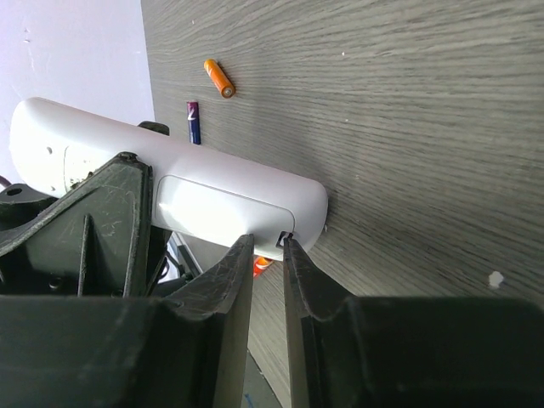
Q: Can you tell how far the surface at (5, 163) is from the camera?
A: Looking through the camera, the surface at (5, 163) is about 21.5 inches away.
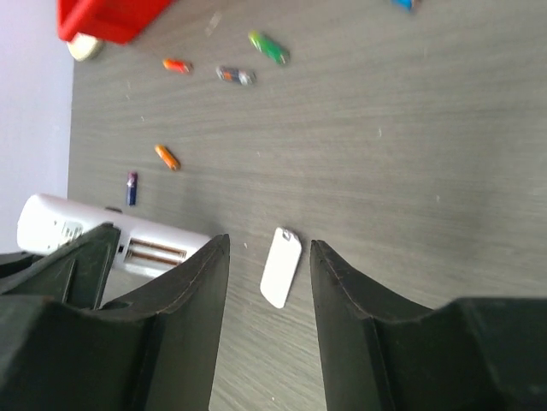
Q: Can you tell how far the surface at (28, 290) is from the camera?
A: Looking through the camera, the surface at (28, 290) is about 9.1 inches away.
